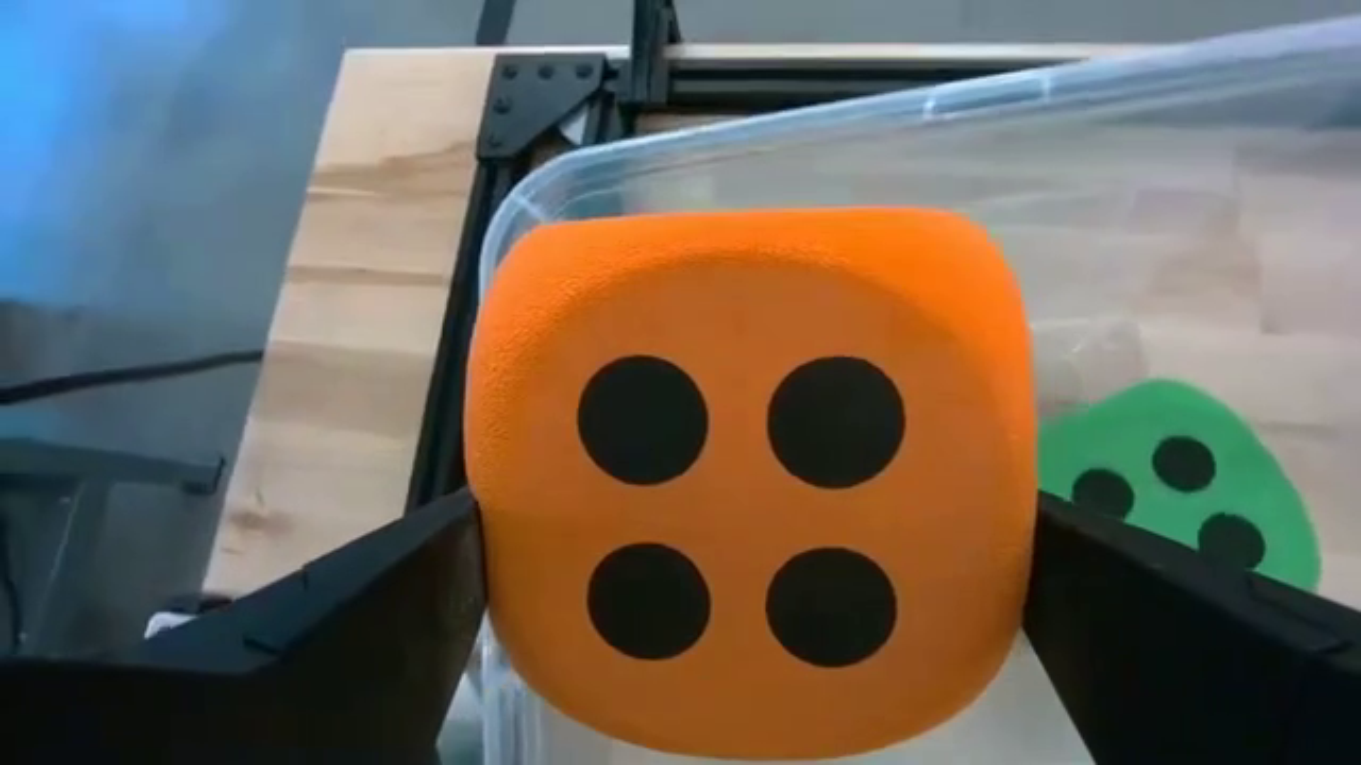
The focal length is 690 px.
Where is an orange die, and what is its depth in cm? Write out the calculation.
Pixel: (749, 479)
Edges: (474, 493), (1034, 478)
Span in pixels = sqrt((1034 - 474)**2 + (493 - 478)**2) = 560 px
Actual span ~ 7.3 cm
Depth = focal length * actual span / span in pixels = 690 * 7.3 / 560 = 9.0 cm
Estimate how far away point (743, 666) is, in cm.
9.2
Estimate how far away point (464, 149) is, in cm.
37.4
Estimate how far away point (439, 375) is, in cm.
33.2
